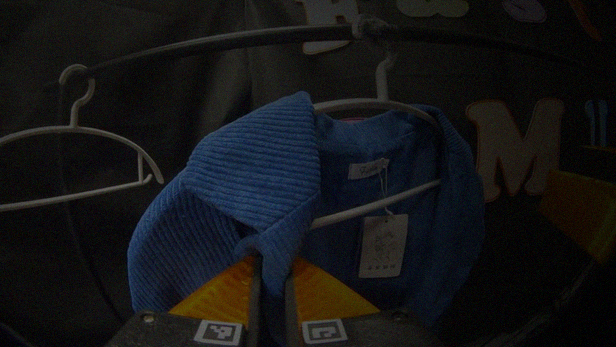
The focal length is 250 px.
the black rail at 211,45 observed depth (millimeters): 172
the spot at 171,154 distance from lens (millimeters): 603
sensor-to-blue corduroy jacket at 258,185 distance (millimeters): 114
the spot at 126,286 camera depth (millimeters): 466
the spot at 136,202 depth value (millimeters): 512
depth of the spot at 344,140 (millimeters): 193
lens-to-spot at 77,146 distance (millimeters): 366
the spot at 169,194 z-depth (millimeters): 112
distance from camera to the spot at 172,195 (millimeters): 112
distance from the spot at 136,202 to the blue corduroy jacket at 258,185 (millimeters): 569
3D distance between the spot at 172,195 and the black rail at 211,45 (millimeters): 149
